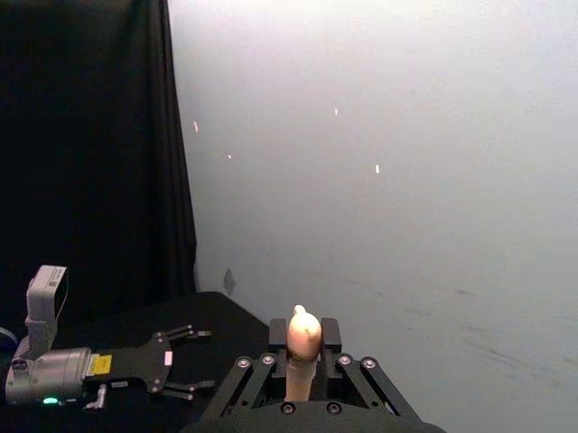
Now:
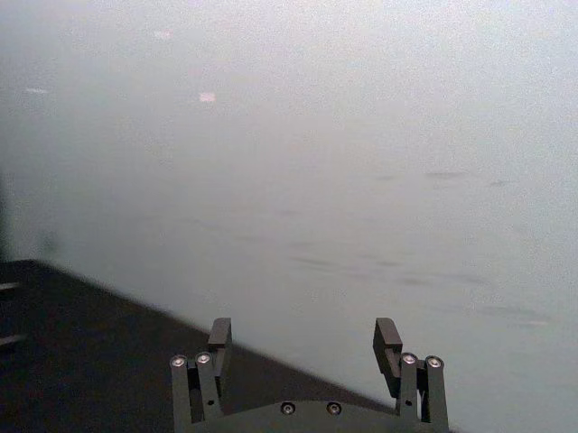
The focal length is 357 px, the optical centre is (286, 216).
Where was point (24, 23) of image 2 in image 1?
[225, 104]
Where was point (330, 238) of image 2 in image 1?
[514, 329]
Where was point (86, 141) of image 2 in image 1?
[264, 199]
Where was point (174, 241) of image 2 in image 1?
[337, 299]
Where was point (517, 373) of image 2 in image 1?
out of view
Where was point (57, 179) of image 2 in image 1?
[239, 228]
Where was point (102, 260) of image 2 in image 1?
[270, 303]
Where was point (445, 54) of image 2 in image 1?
out of view
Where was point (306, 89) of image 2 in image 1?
[489, 166]
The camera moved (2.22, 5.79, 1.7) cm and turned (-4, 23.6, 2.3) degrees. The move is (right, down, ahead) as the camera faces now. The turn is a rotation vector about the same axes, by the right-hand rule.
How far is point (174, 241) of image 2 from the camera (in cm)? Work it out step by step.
Same point in image 1: (337, 299)
Lens distortion: small
Corrected for the turn = (337, 299) rotated by (4, -23.6, -2.3) degrees = (190, 275)
Disparity in y = 275 − 241 = 34 px
Pixels from centre = 275 − 216 = 59 px
Depth = (focal length × move down − pixels from centre × move ahead) ÷ disparity = (357 × 5.79 − 59 × 1.7) ÷ 34 = (2067.03 − 100.3) ÷ 34 = 1966.73 ÷ 34 = 57.8 cm
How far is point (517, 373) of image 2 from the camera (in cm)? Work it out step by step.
Same point in image 1: out of view, so can't triangulate
Estimated depth ≈ 35.8 cm
